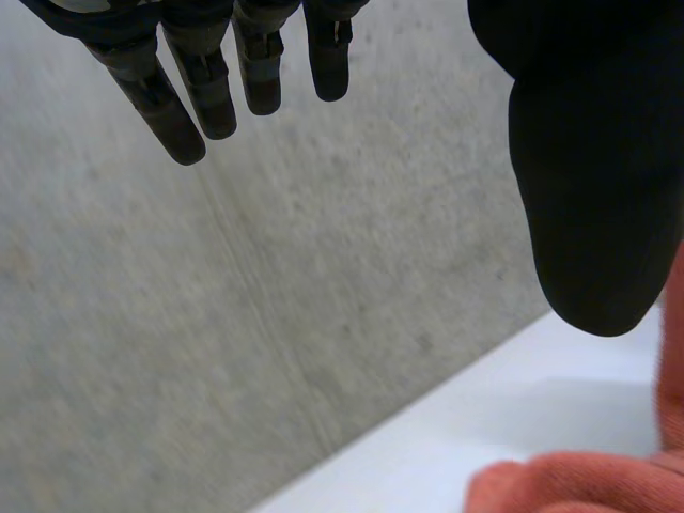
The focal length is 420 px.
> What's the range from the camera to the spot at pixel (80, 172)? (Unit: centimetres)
Maybe 54.4 centimetres.
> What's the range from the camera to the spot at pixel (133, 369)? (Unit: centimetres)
Maybe 52.9 centimetres.
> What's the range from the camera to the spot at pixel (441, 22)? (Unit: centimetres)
Maybe 81.7 centimetres.
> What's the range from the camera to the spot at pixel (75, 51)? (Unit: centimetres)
Maybe 56.6 centimetres.
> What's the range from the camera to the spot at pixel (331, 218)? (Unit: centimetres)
Maybe 66.2 centimetres.
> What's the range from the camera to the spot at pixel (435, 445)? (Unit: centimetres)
Maybe 54.6 centimetres.
